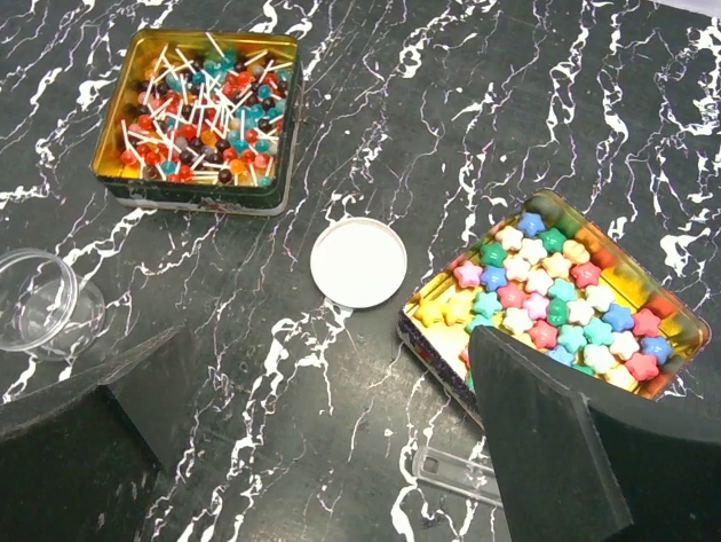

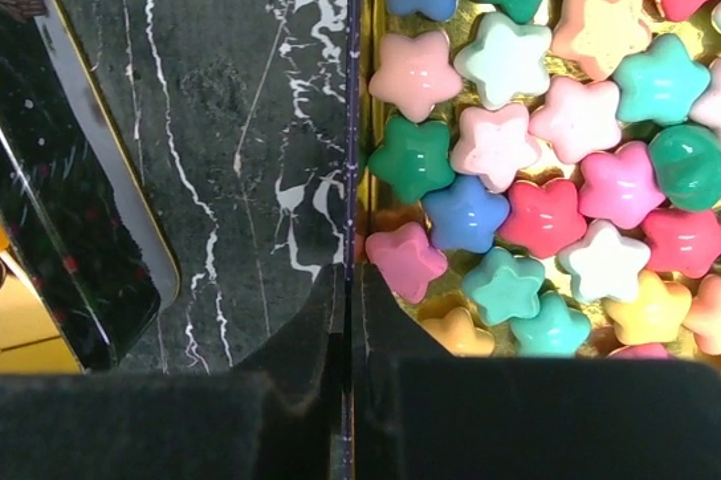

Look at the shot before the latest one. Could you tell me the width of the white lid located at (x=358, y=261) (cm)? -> 8.8
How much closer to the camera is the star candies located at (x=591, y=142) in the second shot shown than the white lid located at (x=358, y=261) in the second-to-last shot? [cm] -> 30.3
